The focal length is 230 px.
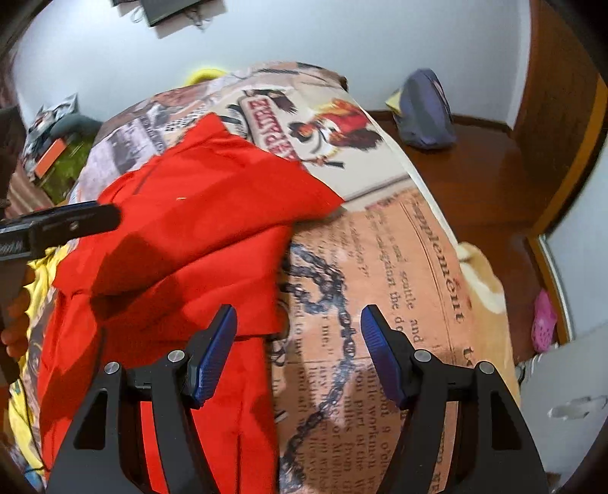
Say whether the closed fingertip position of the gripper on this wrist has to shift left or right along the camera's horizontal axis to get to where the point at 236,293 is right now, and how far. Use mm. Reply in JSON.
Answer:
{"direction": "left", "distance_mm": 48}

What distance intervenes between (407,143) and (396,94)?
0.985ft

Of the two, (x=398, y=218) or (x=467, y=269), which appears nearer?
(x=467, y=269)

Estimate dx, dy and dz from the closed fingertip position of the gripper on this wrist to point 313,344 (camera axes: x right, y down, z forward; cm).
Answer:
(1.2, 3.4, 3.6)

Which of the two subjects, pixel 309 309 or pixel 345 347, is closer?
pixel 345 347

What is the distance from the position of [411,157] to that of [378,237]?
3.463 feet

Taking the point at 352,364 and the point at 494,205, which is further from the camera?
the point at 494,205

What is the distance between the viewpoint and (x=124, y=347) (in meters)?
0.159

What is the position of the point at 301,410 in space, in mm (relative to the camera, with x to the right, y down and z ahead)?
(4, 114, 138)

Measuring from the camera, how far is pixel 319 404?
0.137m

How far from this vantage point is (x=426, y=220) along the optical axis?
20.1cm

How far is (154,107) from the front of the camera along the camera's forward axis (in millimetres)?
470

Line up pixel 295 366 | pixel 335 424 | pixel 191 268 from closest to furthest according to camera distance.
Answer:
pixel 335 424
pixel 295 366
pixel 191 268

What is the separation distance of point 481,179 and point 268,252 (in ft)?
4.068

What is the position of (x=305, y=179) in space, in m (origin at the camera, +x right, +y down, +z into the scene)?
(0.009, -0.077, 0.242)

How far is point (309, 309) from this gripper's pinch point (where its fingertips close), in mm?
54

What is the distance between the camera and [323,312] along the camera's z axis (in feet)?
0.578

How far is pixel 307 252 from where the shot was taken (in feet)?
0.688

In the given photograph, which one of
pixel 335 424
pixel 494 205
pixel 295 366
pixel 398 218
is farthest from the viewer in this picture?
pixel 494 205

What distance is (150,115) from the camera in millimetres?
460

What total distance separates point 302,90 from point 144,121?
423 mm

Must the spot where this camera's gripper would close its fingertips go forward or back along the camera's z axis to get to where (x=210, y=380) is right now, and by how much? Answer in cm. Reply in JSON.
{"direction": "back", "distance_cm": 5.7}

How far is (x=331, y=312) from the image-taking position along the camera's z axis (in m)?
0.174

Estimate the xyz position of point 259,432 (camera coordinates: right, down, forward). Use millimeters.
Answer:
(-26, 129, 127)

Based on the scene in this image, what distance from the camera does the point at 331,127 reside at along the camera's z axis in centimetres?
35.0

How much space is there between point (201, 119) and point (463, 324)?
0.454 meters

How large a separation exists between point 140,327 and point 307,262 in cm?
16.6
